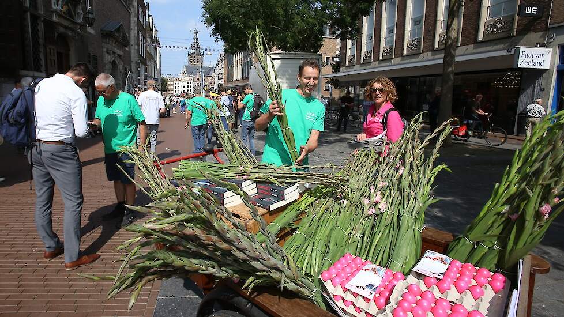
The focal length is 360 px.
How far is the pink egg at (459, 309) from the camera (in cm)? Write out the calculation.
Opposite edges: (451, 307), (468, 312)
Actual size ≈ 7.0 cm
Size in the image = √((468 − 451)² + (312 − 307)²) = 18 px
Distance = focal length × actual size / size in the image = 360 × 7.0 / 18 = 140.0 cm
